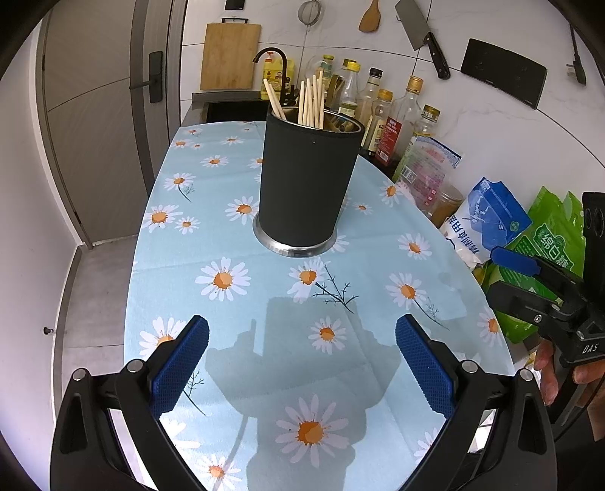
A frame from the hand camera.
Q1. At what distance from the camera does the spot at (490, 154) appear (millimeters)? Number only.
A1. 284

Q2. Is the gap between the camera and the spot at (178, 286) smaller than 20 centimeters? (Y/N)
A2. N.

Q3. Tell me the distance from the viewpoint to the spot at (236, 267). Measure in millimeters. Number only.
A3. 269

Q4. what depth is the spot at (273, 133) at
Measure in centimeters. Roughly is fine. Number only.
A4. 21

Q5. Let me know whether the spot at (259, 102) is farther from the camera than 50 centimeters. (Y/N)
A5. Y.

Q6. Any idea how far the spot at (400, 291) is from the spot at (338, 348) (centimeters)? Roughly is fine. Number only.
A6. 12

